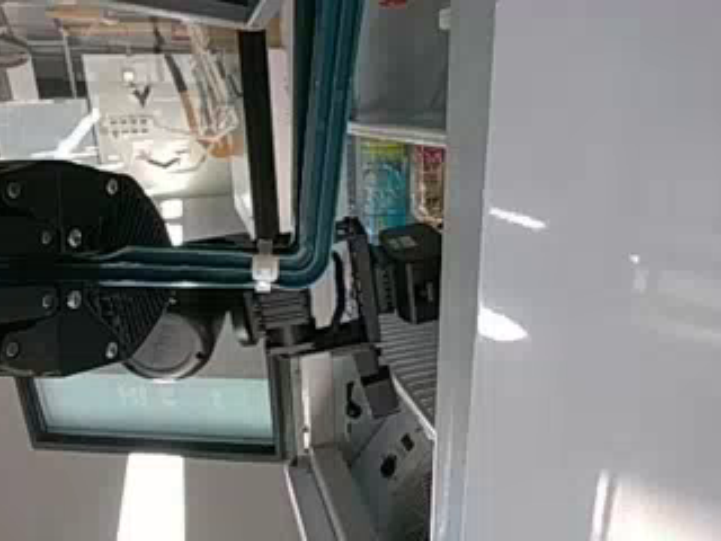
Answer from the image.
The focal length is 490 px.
Point (390, 129) sits 0.463 m from the camera.
The depth of point (41, 71) is 0.698 m.
The straight-line distance between point (34, 25) and point (413, 309) is 0.719 m.
Taking depth into account, point (384, 456) and point (41, 71) are 0.809 m apart.
